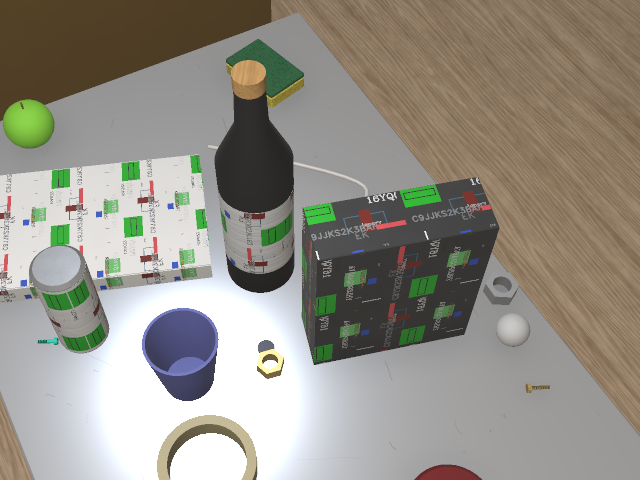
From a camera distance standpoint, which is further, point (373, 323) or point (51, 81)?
point (51, 81)

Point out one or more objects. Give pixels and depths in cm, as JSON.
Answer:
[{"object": "can", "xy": [69, 298], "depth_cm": 82.9}, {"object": "cup", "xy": [182, 352], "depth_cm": 91.0}]

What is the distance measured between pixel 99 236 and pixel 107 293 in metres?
0.065

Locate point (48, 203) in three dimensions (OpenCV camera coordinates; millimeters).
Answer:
(-312, -42, 1000)

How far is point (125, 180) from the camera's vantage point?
1021 mm

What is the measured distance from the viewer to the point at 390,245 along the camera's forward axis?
76.2 cm

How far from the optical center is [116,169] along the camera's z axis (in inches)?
40.55

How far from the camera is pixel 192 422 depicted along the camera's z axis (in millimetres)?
855

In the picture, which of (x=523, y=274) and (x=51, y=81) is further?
(x=523, y=274)

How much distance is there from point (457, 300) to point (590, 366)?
2.877 feet

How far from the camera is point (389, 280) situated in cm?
80.9

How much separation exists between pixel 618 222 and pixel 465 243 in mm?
1165

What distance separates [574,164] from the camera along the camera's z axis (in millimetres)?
1926

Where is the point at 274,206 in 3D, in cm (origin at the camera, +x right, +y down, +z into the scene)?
(-4.4, -3.2, 84.5)

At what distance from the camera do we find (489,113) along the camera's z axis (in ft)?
6.583

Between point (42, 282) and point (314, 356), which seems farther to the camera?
point (314, 356)

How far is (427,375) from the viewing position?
91.5 cm

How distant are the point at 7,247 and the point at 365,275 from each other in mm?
425
